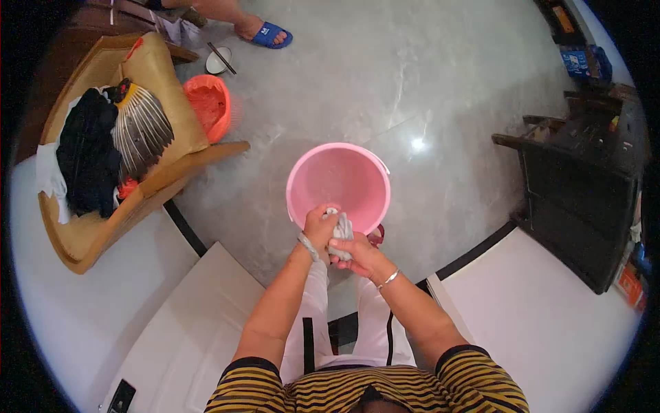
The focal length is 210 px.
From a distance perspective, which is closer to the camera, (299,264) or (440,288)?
(299,264)

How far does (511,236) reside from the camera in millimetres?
862

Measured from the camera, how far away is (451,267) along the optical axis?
1005 mm

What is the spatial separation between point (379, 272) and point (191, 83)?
774mm

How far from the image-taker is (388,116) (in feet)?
2.569

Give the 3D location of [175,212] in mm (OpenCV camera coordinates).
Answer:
(-817, 16, 847)

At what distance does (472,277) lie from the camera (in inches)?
31.91

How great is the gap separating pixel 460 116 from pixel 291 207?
827 mm

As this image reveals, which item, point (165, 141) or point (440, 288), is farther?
point (440, 288)

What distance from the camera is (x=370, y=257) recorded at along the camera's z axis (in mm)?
405

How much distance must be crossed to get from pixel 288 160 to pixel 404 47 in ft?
2.271

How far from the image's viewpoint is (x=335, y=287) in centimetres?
115.0

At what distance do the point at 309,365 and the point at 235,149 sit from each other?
0.825 meters

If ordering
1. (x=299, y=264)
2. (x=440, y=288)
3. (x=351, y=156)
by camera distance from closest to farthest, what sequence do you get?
(x=299, y=264)
(x=351, y=156)
(x=440, y=288)

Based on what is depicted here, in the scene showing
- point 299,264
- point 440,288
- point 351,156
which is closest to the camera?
point 299,264

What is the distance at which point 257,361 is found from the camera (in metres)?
0.226

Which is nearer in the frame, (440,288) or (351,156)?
(351,156)

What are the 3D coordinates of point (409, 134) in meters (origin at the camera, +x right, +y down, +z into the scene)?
(0.305, -0.311, 0.813)

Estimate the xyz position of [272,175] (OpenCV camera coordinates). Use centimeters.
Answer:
(-27.0, -14.5, 86.5)

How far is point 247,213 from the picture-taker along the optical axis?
896 millimetres

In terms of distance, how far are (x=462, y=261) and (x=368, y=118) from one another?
0.885 metres

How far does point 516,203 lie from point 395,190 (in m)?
0.728

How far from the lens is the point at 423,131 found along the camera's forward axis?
80.4cm
